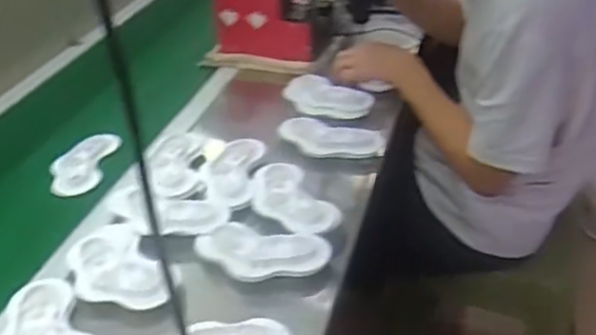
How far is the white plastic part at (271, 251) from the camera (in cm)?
70.0
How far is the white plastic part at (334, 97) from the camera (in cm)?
103.1
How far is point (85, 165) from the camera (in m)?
0.901
